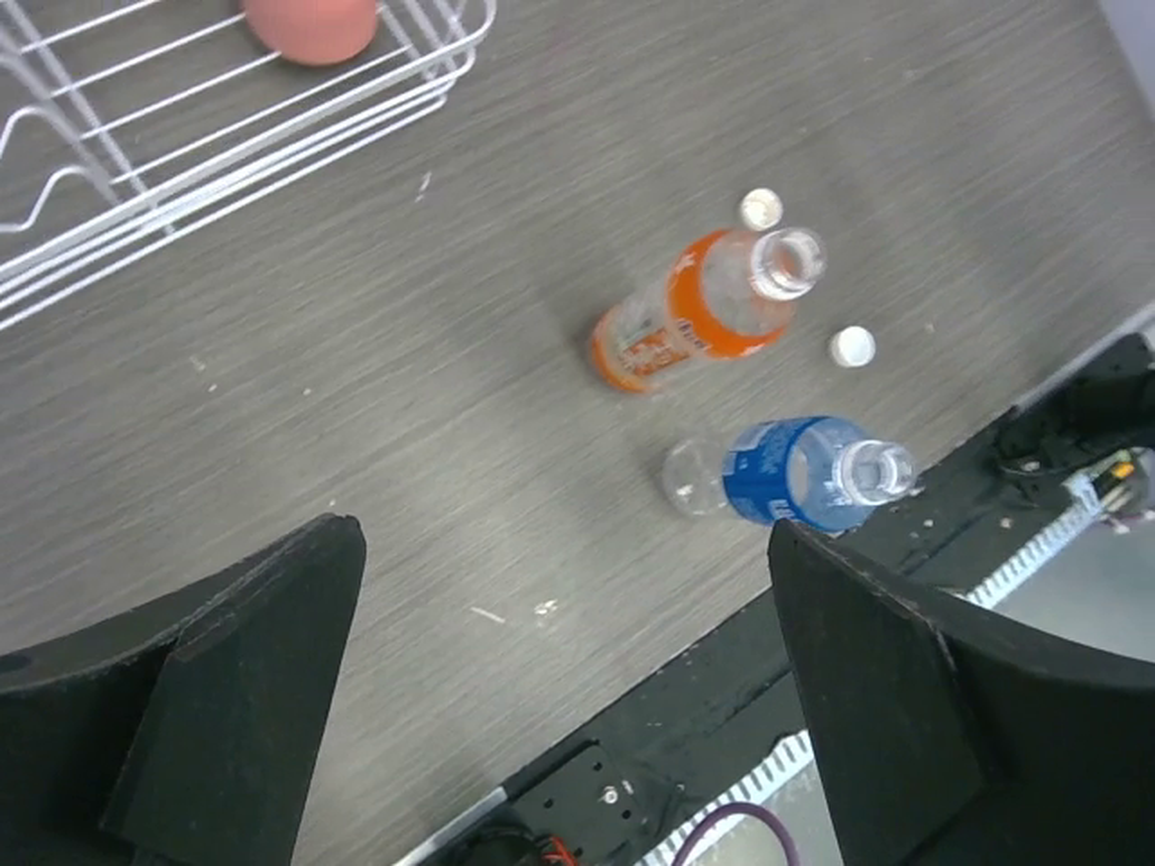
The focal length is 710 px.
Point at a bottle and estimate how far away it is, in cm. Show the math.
Position in the image: (724, 305)
Edges: (687, 250), (727, 358)
Apparent size = sqrt((727 - 687)**2 + (358 - 250)**2) = 115 px
Actual size ~ 5.8 cm
Depth = focal length * actual size / apparent size = 710 * 5.8 / 115 = 35.8 cm
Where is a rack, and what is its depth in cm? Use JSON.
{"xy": [121, 163], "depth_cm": 42.3}
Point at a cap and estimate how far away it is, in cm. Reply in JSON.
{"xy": [852, 347], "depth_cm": 55.5}
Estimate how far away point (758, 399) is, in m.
0.541
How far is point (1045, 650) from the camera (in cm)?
7.3
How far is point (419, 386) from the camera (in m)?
0.473
